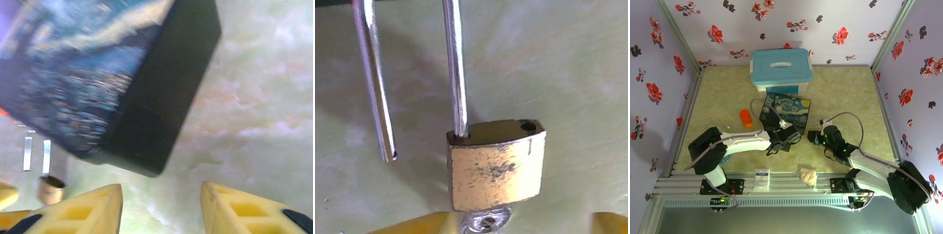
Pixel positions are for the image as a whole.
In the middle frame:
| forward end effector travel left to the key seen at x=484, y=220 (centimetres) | 2.5 |
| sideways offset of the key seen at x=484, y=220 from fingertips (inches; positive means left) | 0.5 |
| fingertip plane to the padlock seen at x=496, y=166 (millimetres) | 18 |
